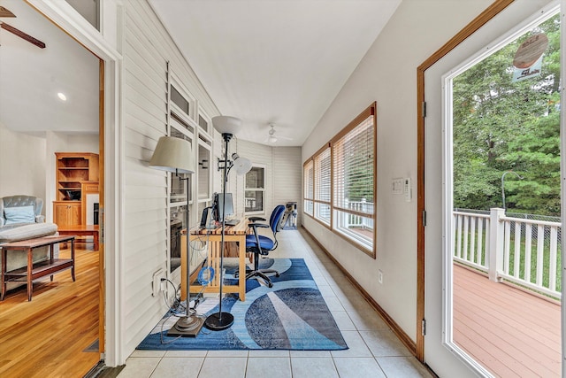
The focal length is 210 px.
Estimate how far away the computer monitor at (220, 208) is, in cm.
259.9
